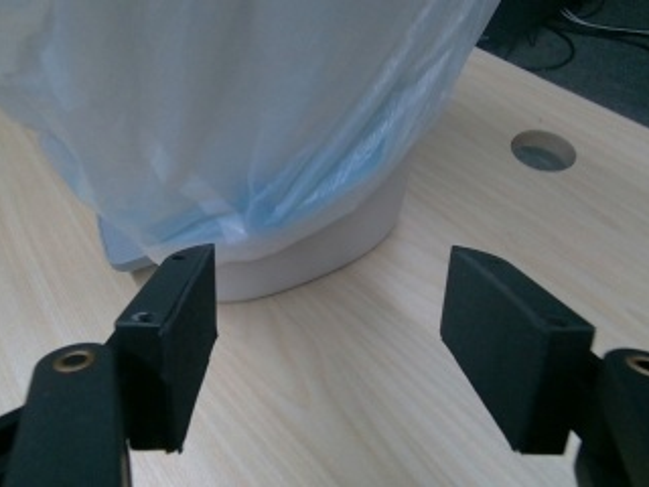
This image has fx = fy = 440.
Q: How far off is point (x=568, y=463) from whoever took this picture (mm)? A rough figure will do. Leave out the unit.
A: 237
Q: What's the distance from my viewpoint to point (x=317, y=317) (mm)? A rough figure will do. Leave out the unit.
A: 286
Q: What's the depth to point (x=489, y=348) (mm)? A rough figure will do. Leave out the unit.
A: 88
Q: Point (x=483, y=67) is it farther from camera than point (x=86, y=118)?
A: Yes
